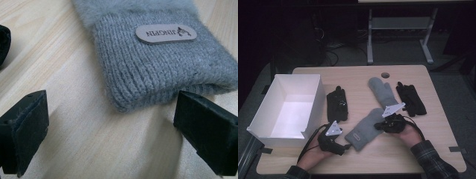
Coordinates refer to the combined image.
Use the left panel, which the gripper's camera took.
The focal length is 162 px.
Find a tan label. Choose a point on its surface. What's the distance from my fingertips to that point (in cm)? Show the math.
Where the fingertips would meet: at (111, 100), depth: about 11.4 cm
Tan label: at (166, 34), depth: about 9.7 cm
Forward = object depth - fingertip depth = 9.7 - 11.4 = -1.7 cm
Right of the fingertips: about 3.2 cm
Down from the fingertips: about -4.1 cm
Straight-line distance = sqrt(forward^2 + right^2 + down^2) = sqrt((-1.7)^2 + 3.2^2 + (-4.1)^2) = 5.5 cm
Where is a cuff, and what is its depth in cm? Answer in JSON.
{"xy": [163, 63], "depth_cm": 8.8}
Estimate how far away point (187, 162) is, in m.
0.094
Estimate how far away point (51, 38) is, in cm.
13.8
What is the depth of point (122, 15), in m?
0.110
